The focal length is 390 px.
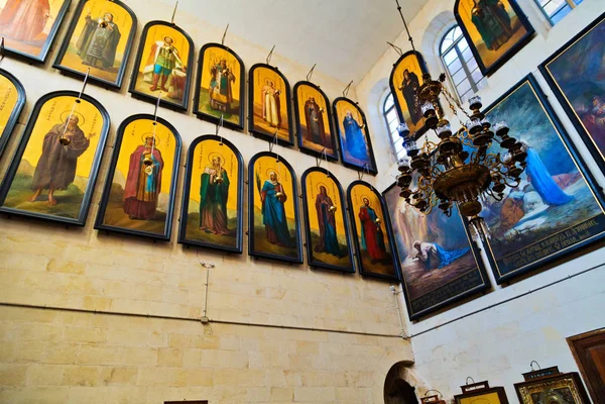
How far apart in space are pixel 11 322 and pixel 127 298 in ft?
4.27

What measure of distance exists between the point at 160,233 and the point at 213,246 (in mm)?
848

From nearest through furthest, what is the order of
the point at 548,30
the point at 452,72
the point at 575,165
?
the point at 575,165 → the point at 548,30 → the point at 452,72

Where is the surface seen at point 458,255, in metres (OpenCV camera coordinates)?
(2.81, 0.95, 6.98)

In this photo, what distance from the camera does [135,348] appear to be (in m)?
5.13

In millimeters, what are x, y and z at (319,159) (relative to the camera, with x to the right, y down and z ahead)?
(396, -1021, 9227)

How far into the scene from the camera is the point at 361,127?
1054 cm

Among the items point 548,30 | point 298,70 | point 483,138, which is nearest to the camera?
point 483,138

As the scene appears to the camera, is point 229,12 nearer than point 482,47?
No

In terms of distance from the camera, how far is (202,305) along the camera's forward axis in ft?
19.4

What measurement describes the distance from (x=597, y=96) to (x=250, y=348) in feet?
20.2

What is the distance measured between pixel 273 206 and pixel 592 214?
197 inches

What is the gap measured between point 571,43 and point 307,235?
530 cm

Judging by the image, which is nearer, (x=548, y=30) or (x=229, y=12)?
(x=548, y=30)

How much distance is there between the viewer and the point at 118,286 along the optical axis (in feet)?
17.9

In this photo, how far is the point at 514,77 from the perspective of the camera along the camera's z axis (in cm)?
675

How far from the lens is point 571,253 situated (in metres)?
5.22

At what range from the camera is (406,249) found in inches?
321

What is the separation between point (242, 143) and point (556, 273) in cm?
601

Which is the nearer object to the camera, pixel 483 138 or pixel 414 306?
pixel 483 138

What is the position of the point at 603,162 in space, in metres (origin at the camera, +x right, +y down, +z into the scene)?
(3.98, -0.53, 5.12)

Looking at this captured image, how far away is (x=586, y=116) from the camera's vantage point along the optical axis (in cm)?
545

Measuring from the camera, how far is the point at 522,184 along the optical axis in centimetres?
604
